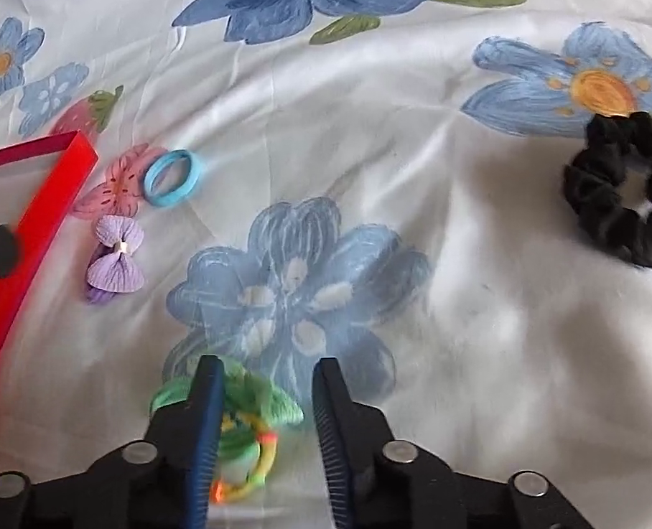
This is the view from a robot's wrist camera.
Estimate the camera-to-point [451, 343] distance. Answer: 5.7 inches
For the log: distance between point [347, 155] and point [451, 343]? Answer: 4.2 inches
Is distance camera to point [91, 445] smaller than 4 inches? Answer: no
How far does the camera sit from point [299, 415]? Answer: 5.4 inches
